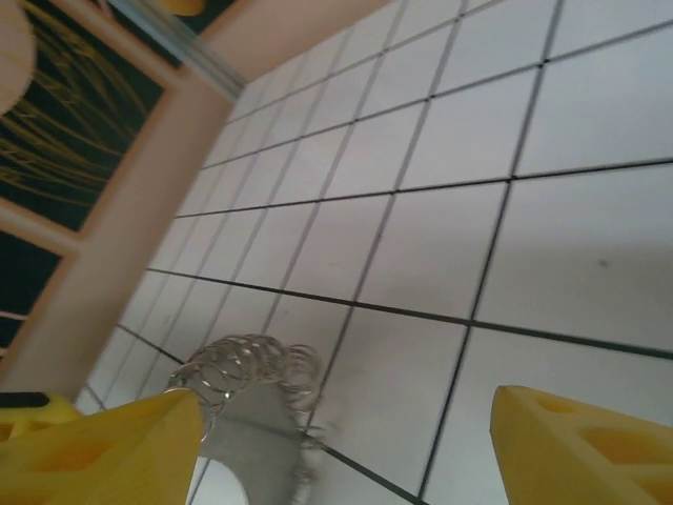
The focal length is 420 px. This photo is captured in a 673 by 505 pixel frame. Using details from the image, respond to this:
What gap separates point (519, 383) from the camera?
0.208m

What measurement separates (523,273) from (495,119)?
0.432 ft

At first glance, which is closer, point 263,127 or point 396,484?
point 396,484

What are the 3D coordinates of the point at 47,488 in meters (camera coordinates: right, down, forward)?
(-0.040, 0.032, 0.058)

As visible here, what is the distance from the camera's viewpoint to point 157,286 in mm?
628

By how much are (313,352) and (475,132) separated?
0.210m

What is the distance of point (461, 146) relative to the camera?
1.040 ft

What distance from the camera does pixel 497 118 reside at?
12.01 inches

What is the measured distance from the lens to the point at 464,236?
276 millimetres

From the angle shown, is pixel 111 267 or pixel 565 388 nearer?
pixel 565 388

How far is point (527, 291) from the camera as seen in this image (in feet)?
0.748

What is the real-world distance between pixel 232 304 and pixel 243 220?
0.414 ft

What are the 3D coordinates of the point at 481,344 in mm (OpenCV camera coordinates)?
(81, 49, 232)

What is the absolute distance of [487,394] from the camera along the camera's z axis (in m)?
0.217

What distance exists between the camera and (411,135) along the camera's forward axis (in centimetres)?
36.7

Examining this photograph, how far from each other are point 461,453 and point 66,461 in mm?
190

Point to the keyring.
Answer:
(247, 374)

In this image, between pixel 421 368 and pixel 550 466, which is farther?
pixel 421 368
